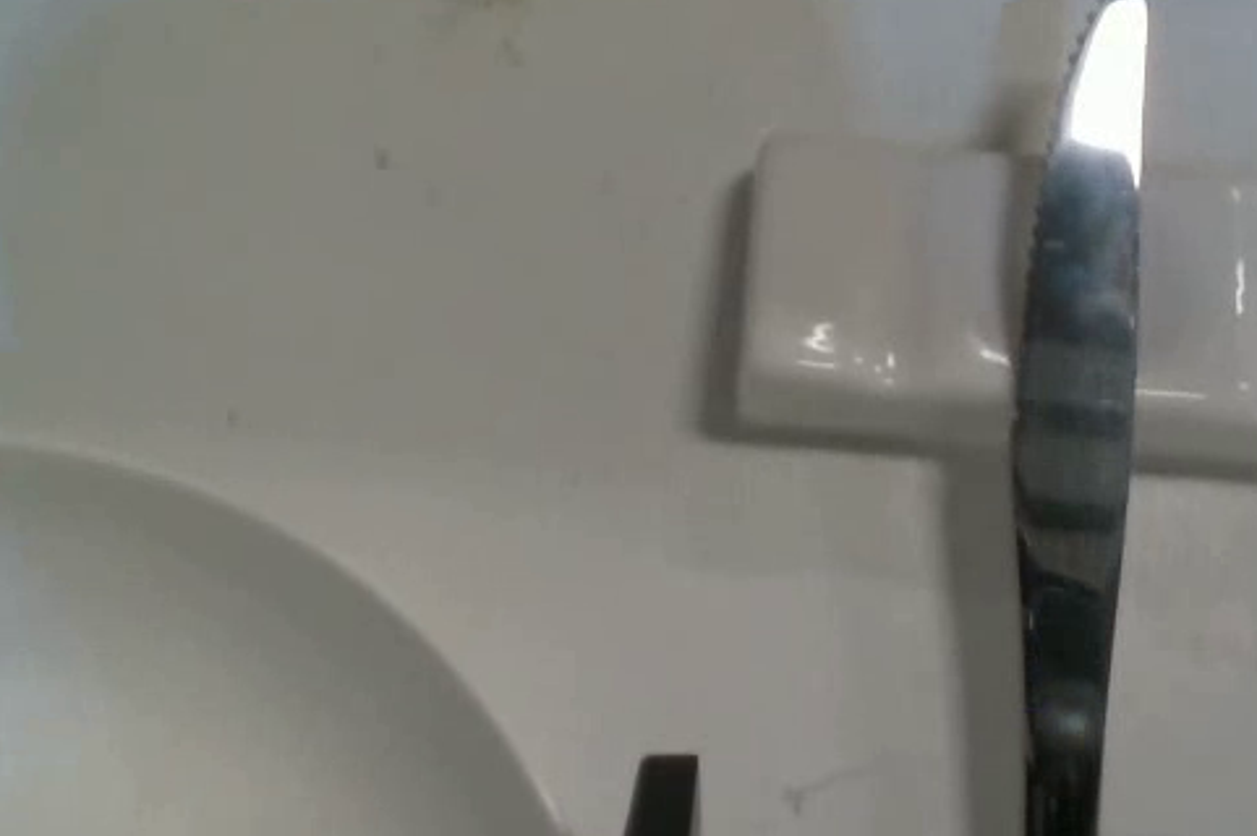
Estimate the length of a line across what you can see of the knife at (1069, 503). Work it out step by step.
True size ≈ 1.6 cm
Endpoints: (1014, 501), (1124, 505)
Size in pixels = √((1124 − 1014)² + (505 − 501)²) = 110 px
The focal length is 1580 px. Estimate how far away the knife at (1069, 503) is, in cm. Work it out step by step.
Depth = focal length × true size / size in pixels = 1580 × 1.6 / 110 = 23.0 cm
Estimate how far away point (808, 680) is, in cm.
24.1
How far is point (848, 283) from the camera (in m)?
0.238
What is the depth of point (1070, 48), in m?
0.265
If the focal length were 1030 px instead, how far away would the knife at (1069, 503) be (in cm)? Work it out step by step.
Depth = focal length × true size / size in pixels = 1030 × 1.6 / 110 = 15.0 cm
